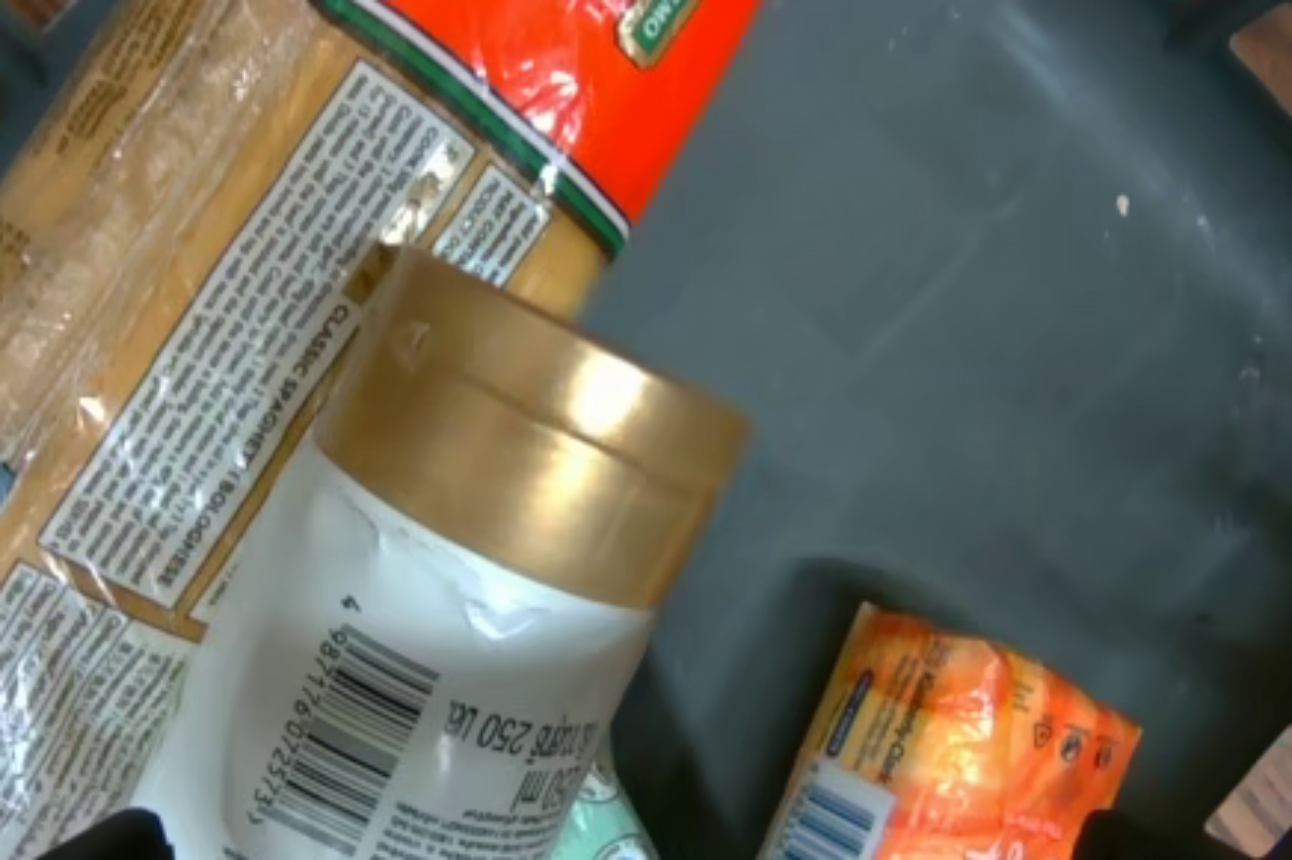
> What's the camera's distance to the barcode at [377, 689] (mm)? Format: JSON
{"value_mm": 108}
